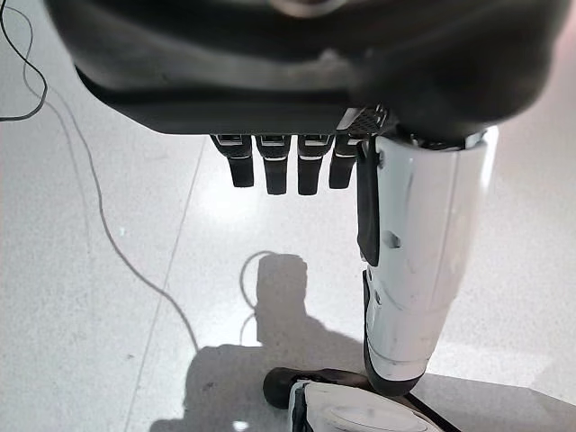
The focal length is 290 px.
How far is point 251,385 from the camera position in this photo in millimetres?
482

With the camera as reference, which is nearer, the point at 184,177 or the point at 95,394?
the point at 95,394

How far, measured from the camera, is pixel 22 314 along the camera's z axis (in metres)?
0.509

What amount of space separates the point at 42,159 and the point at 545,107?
123.9 cm

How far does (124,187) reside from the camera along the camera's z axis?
2.037 ft

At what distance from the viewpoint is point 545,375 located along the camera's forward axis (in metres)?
0.511

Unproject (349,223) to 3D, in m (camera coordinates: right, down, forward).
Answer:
(0.114, 0.025, 0.621)

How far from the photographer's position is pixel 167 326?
0.513 metres

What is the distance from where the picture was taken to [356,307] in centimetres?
54.8

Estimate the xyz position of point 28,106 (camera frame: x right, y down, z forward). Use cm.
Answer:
(-63.8, -25.2, 69.3)

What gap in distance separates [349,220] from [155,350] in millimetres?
434

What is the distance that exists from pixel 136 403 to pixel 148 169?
44.1 cm

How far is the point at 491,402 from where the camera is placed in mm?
487

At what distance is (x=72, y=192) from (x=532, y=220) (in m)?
0.983

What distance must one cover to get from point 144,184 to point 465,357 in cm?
70.8

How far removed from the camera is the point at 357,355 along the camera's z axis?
1.679 feet

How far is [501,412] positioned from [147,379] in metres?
0.586

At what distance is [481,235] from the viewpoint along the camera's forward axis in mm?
613

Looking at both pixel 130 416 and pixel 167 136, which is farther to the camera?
pixel 167 136

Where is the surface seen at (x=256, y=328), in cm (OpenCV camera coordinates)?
(-7.1, 20.6, 52.1)
